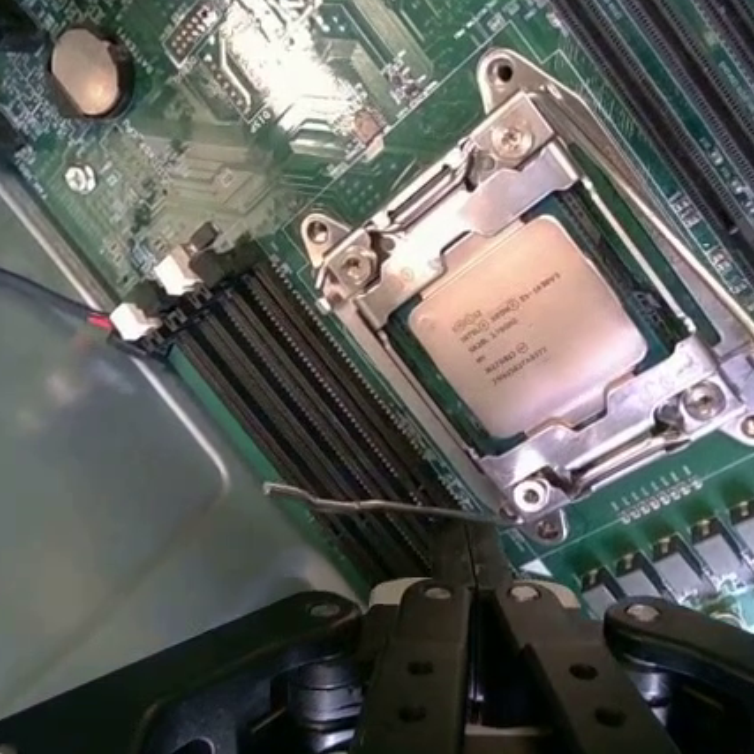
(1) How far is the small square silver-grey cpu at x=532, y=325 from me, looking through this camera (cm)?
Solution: 15.5 cm
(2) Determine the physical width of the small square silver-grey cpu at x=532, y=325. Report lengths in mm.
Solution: 43 mm
